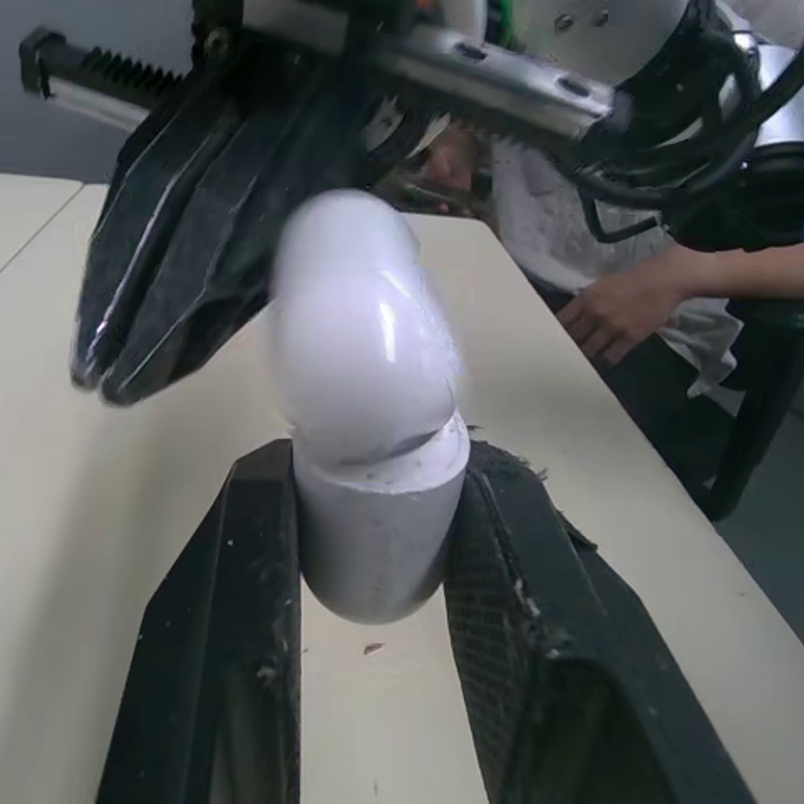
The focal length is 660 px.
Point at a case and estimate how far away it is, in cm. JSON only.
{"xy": [367, 421], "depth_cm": 6.6}
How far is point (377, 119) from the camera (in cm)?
12.3
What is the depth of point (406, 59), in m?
0.113
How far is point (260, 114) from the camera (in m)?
0.107
